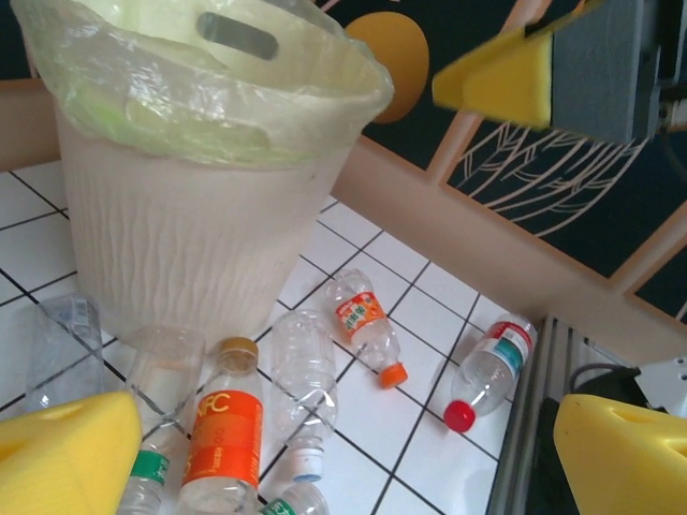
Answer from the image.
In gripper terms, how much left/right and up/down until the tool tip points at the crinkled translucent yellowish bag at <140, 72>? I need it in centimeters. No need to be exact.
11 to the left; 6 up
How far should the hand move laterally to line up with the orange-capped bottle at <222, 464>? I need it in centimeters. No need to be exact.
9 to the left
In the direction the gripper is pointing, how far off is the orange-capped bottle at <222, 464>? I need it in centimeters. No need to be exact.
14
Along the tool's pointing axis, how far past the tip is the crinkled translucent yellowish bag at <140, 72>? I need it in centimeters. No need to be exact.
18
How much up or down, in tool terms, separates the jaws' aim from the orange-capped bottle at <222, 464>? I need it in centimeters. No need to be exact.
20 down
